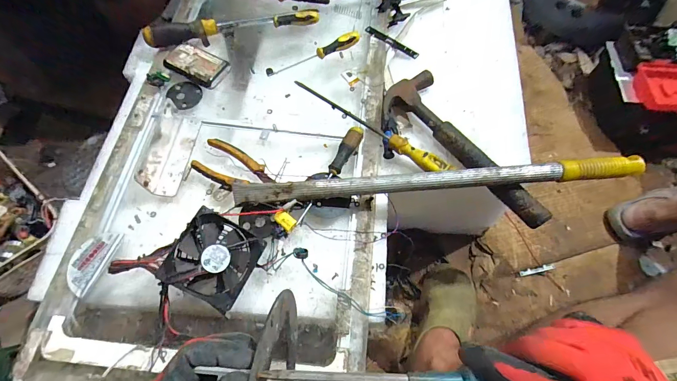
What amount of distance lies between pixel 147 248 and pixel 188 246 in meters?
0.082

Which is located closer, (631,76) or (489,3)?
(489,3)

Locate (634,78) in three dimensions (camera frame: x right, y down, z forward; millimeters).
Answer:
(709, -267, 765)

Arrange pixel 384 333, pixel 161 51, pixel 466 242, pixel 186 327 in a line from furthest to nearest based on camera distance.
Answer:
pixel 466 242 → pixel 384 333 → pixel 161 51 → pixel 186 327

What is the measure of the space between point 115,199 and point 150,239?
3.31 inches

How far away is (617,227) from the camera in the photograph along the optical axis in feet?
2.412

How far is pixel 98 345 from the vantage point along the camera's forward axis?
1.231 feet

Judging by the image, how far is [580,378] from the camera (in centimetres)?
19.9

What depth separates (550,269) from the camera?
703 mm

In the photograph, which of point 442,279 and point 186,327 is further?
point 442,279

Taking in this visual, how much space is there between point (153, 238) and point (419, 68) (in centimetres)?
50.9

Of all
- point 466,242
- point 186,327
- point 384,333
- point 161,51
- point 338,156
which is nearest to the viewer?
point 186,327

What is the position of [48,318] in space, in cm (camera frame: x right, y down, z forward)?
(-35.3, 15.6, 38.8)

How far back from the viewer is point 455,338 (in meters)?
0.573

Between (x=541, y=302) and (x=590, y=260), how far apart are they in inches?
6.42

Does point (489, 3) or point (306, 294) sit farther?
point (489, 3)

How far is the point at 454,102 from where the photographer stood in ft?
1.770

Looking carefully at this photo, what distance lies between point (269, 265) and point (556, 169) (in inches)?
15.47

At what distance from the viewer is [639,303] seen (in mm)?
314

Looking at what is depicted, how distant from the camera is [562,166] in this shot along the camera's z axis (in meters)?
0.414

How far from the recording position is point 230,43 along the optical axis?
1.919ft

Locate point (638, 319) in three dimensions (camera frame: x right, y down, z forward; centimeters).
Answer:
(28.5, 12.3, 30.4)

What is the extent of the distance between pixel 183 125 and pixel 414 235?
0.498 metres
